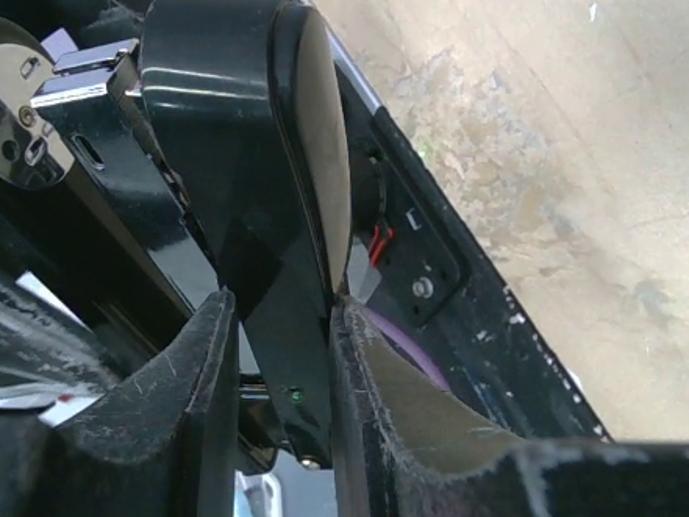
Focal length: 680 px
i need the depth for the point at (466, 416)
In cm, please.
About 8.4 cm.
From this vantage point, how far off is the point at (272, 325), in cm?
About 14.0 cm.
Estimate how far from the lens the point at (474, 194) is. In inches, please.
About 16.0 in.
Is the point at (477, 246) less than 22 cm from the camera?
No.
